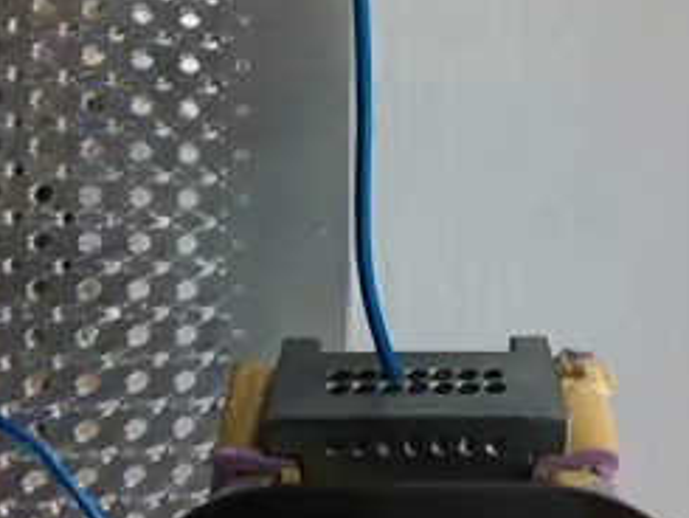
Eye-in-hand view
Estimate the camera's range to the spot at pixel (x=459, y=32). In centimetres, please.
40.9 centimetres.
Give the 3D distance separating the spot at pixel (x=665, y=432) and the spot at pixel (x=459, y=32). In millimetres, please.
228 millimetres.
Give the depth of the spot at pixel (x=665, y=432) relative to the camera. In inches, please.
16.8 inches.
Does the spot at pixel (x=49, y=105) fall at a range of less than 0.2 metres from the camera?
No.
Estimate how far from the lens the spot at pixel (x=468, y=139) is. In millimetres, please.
408 millimetres.
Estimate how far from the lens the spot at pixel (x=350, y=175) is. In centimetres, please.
39.6 centimetres.
